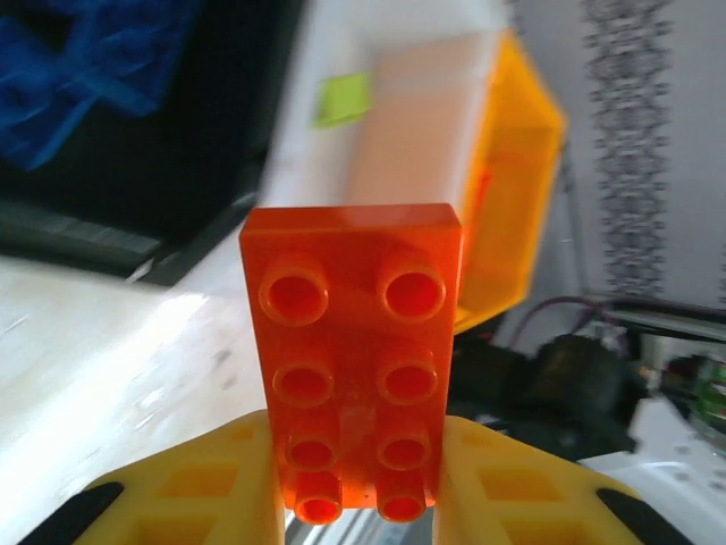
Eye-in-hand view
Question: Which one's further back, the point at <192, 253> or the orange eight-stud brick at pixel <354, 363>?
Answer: The point at <192, 253>

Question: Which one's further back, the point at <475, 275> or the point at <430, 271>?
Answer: The point at <475, 275>

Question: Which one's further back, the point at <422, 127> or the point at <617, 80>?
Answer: The point at <617, 80>

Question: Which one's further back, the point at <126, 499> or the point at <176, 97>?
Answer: The point at <176, 97>

